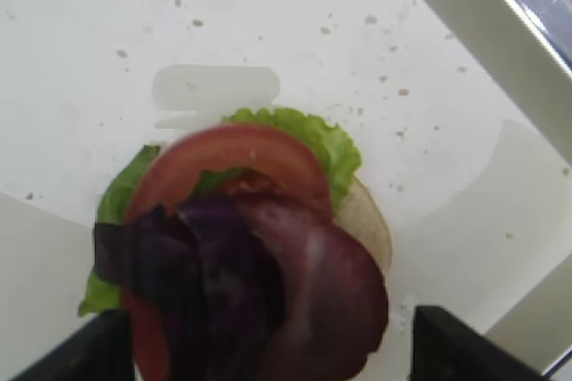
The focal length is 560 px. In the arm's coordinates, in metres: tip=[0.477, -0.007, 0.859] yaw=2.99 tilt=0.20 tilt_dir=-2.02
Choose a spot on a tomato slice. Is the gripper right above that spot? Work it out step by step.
Tomato slice: at (226, 163)
Spot straight below the gripper: (269, 320)
Error right in the image ≈ -0.010 m
Error up in the image ≈ 0.037 m
Image right, in the arm's axes = (cos(yaw), sin(yaw)) = (cos(2.99), sin(2.99)) = (-0.989, 0.151)
Image up, in the arm's axes = (-sin(yaw), cos(yaw)) = (-0.151, -0.989)
Move = error right × image right + error up × image up = -0.010 × (-0.989, 0.151) + 0.037 × (-0.151, -0.989) = (0.004, -0.038) m
New position = tip + move = (0.477, -0.007) + (0.004, -0.038) = (0.481, -0.045) m
Distance to move = √(0.004² + (-0.038)²) = 0.038 m
Lined up (within 0.02 m)? 0.038 ≥ 0.02, so no
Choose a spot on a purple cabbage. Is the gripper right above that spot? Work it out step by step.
Purple cabbage: at (247, 301)
Spot straight below the gripper: (269, 320)
Error right in the image ≈ -0.005 m
Error up in the image ≈ 0.006 m
Image right, in the arm's axes = (cos(yaw), sin(yaw)) = (cos(2.99), sin(2.99)) = (-0.989, 0.151)
Image up, in the arm's axes = (-sin(yaw), cos(yaw)) = (-0.151, -0.989)
Move = error right × image right + error up × image up = -0.005 × (-0.989, 0.151) + 0.006 × (-0.151, -0.989) = (0.004, -0.007) m
New position = tip + move = (0.477, -0.007) + (0.004, -0.007) = (0.481, -0.014) m
Distance to move = √(0.004² + (-0.007)²) = 0.008 m
Lined up (within 0.02 m)? 0.008 < 0.02, so yes
